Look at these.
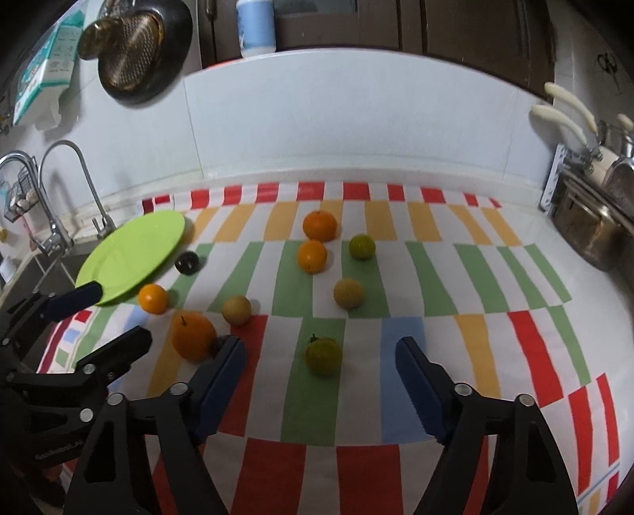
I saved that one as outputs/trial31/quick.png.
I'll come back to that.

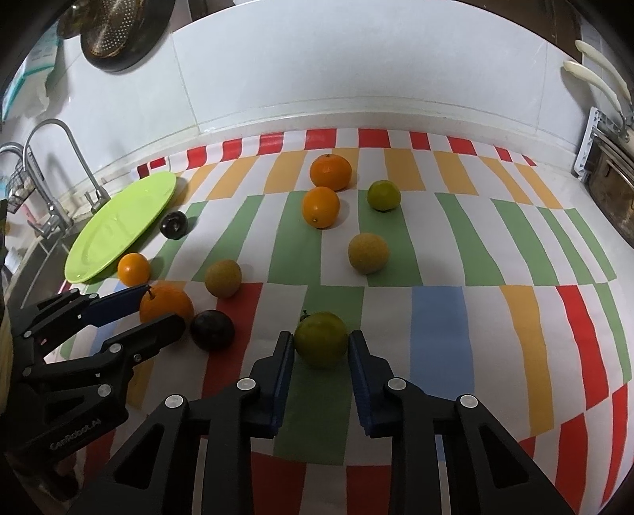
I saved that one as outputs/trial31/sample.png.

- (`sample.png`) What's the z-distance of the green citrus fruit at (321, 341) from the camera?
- 0.113 m
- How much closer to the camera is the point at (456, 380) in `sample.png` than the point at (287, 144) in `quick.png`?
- 0.254 m
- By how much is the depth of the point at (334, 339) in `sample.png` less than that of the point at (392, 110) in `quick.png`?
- 0.202 m
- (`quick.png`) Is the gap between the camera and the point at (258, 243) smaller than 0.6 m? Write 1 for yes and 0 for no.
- 1
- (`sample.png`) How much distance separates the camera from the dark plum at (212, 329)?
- 0.132 m
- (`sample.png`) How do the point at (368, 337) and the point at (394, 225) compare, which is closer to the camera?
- The point at (368, 337)
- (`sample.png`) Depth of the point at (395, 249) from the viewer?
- 0.179 m
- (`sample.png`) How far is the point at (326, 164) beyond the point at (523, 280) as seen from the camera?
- 0.071 m
